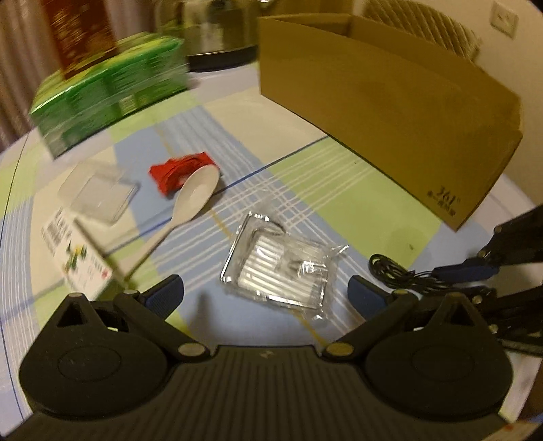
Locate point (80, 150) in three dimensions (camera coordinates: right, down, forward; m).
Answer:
(-0.283, -0.100, 0.296)

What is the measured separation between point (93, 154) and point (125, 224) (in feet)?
0.521

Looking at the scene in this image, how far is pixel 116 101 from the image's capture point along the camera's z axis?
30.8cm

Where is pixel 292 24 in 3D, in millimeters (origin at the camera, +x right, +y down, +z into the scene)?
(29, -225, 233)

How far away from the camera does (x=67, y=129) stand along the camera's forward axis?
0.901 feet

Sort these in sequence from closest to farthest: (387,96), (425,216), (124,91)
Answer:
(387,96), (425,216), (124,91)

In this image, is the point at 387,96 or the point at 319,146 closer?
the point at 387,96

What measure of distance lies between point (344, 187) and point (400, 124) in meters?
0.086

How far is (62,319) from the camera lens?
63 millimetres

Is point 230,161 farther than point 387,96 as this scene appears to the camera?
Yes

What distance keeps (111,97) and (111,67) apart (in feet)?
0.160

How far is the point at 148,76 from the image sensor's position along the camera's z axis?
12.46 inches

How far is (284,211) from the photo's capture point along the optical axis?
22.9cm

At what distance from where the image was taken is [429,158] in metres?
0.201

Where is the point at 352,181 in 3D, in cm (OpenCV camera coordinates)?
(8.9, -3.7, 25.3)

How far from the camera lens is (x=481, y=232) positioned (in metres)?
0.208

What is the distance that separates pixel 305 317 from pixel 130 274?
0.147 m

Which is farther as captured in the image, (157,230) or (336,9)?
(336,9)

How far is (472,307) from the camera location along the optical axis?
0.067m

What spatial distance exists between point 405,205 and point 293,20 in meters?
0.300

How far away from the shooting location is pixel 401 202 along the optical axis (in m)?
0.235

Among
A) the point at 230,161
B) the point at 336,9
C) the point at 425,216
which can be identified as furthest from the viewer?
the point at 336,9

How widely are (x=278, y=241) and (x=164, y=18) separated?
49.3 cm
